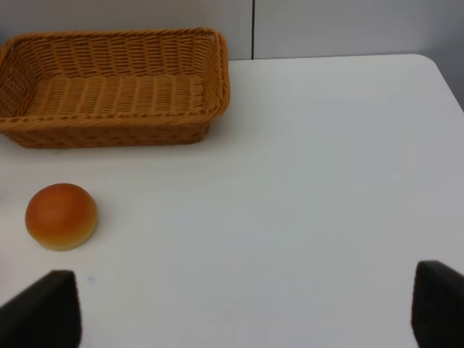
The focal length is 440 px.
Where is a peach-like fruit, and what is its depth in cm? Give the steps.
Position in the image: (61, 216)
Endpoints: (61, 183), (61, 250)
Apparent span = 250 − 183 = 67 px
Actual span ≈ 6.6 cm
Distance from the camera = focal length × actual span ÷ apparent span = 440 × 6.6 ÷ 67 = 43.3 cm
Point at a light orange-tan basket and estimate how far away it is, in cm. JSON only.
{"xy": [109, 88], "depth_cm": 62.9}
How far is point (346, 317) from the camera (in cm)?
40.0
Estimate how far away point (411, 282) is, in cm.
42.3
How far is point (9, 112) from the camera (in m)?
0.555
